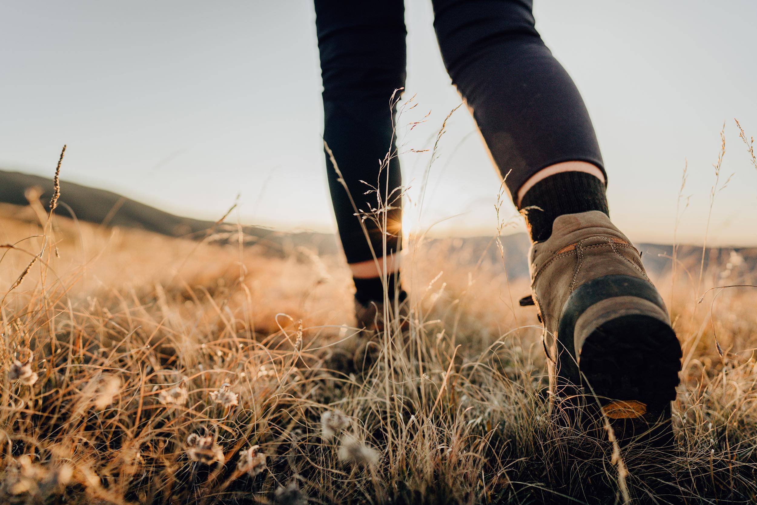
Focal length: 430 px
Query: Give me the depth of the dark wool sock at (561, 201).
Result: Around 39.0 centimetres.
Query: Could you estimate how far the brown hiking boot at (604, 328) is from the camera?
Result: Around 31.5 centimetres.
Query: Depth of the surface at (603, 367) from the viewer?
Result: Around 32.0 centimetres.
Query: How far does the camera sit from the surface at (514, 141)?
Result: Around 41.0 centimetres.
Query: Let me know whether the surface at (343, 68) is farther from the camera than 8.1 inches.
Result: Yes.
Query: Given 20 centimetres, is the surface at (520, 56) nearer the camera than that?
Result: No.
